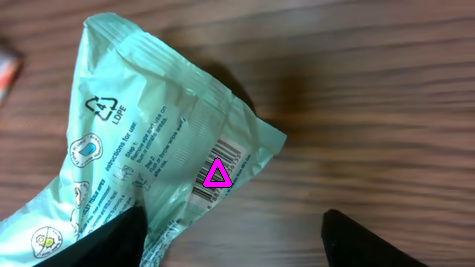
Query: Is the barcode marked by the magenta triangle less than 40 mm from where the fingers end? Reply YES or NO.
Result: YES
